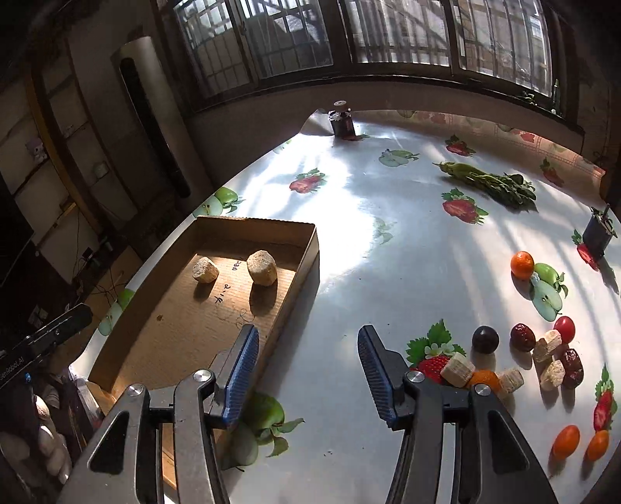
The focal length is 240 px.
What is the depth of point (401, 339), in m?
0.20
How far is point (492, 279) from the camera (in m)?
0.21
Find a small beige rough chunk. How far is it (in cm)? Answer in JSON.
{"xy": [205, 271], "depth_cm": 27.7}
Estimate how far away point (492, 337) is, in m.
0.15
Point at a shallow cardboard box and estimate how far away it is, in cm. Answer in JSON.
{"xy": [175, 324], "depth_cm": 25.7}
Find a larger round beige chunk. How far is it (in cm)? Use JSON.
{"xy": [262, 264], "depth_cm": 25.2}
